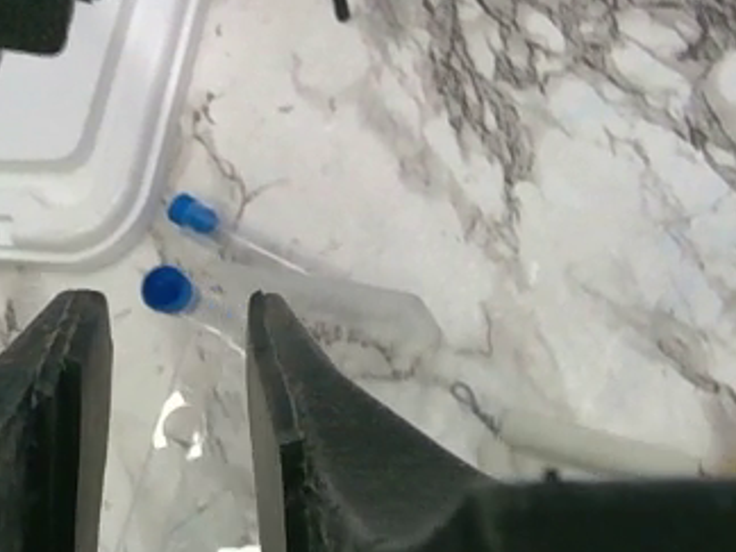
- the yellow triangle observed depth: not in view
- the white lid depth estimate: 15.8 inches
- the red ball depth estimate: no red ball in view
